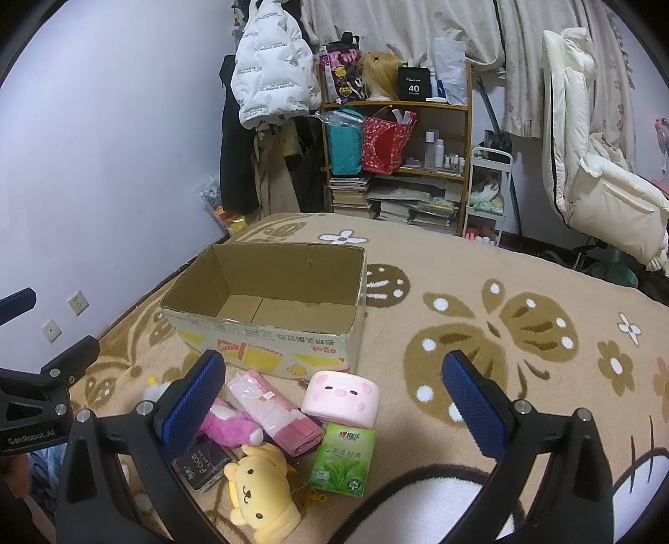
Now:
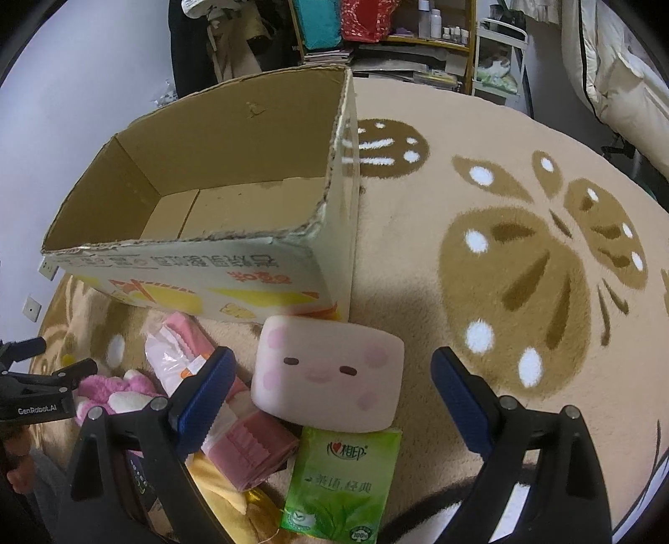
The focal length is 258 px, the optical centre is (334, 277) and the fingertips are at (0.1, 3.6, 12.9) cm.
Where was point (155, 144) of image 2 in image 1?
[240, 261]
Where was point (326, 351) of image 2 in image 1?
[344, 384]
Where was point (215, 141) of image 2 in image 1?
[283, 273]
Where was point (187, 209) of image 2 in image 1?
[255, 308]
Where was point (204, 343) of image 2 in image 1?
[271, 386]
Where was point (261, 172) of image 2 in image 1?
[306, 296]
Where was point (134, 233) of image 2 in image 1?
[214, 313]
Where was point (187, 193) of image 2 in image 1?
[253, 297]
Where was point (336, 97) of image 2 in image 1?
[360, 266]
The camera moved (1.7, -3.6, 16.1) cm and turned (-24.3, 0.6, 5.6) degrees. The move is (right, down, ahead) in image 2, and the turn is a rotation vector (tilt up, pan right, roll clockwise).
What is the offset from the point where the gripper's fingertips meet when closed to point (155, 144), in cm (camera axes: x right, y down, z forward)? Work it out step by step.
In image 1: (240, 261)
Lens distortion: too large to triangulate
Depth ≈ 18.6 cm
Right of the camera ≈ -17.8 cm
Down from the camera ≈ -13.3 cm
Offset = (right, down, depth) − fingertips = (-17.8, -13.3, 18.6) − (0.1, 3.6, 12.9) = (-17.9, -16.9, 5.7) cm
Between the fingers? no
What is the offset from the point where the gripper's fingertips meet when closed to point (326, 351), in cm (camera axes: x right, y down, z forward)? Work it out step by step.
In image 1: (344, 384)
Lens distortion: too large to triangulate
Depth ≈ 11.1 cm
Right of the camera = (x − centre x) × depth / focal length = (326 − 334) × 11.1 / 258 = -0.3 cm
Down from the camera = (y − centre y) × depth / focal length = (351 − 277) × 11.1 / 258 = 3.2 cm
Offset = (right, down, depth) − fingertips = (-0.3, 3.2, 11.1) − (0.1, 3.6, 12.9) = (-0.4, -0.4, -1.8) cm
Between the fingers? yes
